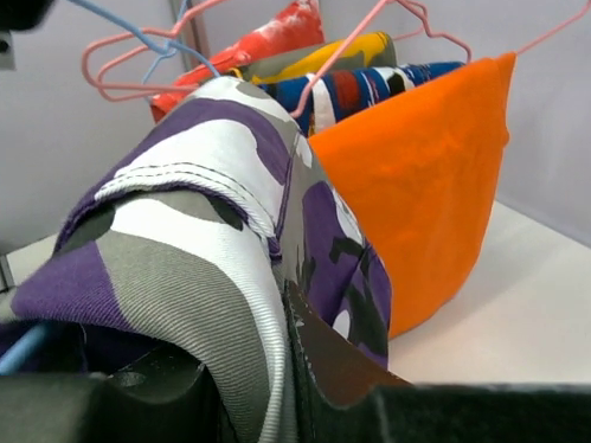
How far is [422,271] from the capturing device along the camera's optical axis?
1.630 ft

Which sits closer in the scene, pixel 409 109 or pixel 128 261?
pixel 128 261

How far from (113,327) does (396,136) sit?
34.7cm

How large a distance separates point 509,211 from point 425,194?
14.97 inches

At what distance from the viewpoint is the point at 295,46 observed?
2.057 ft

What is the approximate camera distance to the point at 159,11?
0.780 metres

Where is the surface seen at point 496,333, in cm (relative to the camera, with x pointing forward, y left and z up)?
(56.4, -24.1, -13.4)

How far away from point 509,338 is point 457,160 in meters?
0.248

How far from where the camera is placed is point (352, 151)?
379 millimetres

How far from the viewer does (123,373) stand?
0.250ft

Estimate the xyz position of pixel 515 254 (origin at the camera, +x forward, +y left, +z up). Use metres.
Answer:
(0.670, -0.311, -0.046)

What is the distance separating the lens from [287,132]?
19.8 centimetres

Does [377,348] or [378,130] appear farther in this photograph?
[378,130]

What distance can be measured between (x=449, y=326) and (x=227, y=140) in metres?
0.504

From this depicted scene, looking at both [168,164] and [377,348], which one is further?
[377,348]

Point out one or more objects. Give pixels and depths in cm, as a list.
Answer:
- camouflage trousers (190, 177): 11.5 cm

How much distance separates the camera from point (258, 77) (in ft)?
1.547

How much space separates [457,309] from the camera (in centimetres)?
59.6
